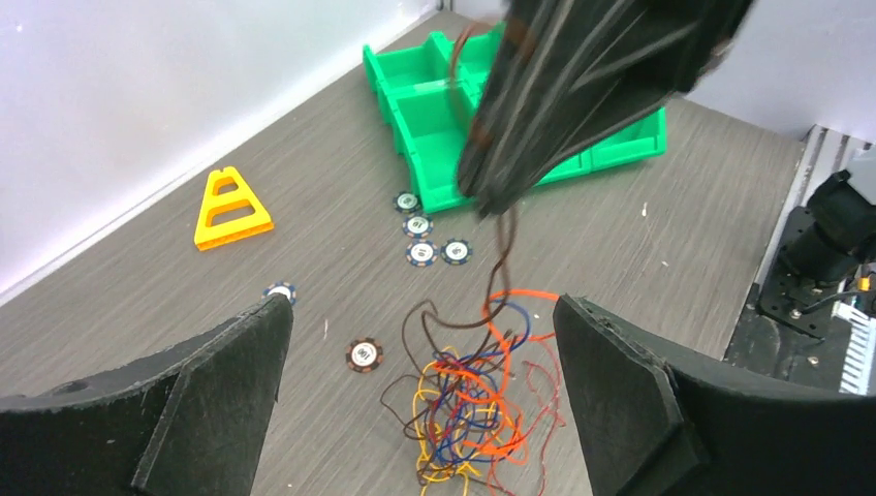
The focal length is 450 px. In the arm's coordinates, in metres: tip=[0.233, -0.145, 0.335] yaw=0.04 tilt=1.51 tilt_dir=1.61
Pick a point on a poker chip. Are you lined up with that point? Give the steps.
Poker chip: pixel (363, 353)
Where the gripper would land if lowered straight down: (435, 480)
Error right in the image ≈ -0.079 m
Error up in the image ≈ 0.125 m
Image right, in the arm's axes = (cos(yaw), sin(yaw)) = (cos(0.04), sin(0.04)) = (0.999, 0.040)
Image up, in the arm's axes = (-sin(yaw), cos(yaw)) = (-0.040, 0.999)
Move = error right * image right + error up * image up = -0.079 * (0.999, 0.040) + 0.125 * (-0.040, 0.999) = (-0.084, 0.122) m
Goal = tip + move = (0.233, -0.145) + (-0.084, 0.122) = (0.149, -0.023) m
Length of the move = sqrt((-0.084)^2 + 0.122^2) = 0.148 m
Lined up (within 0.02 m)? 0.148 >= 0.02, so no
